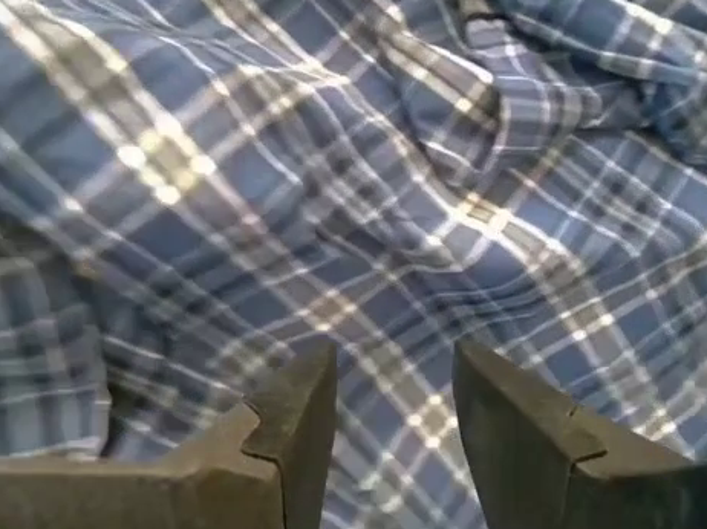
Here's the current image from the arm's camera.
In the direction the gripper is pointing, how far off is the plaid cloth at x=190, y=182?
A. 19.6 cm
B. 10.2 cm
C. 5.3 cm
B. 10.2 cm
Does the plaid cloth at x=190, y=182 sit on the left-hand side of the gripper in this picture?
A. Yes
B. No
A. Yes
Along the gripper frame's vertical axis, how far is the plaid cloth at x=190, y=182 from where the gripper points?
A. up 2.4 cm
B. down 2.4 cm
A. up 2.4 cm
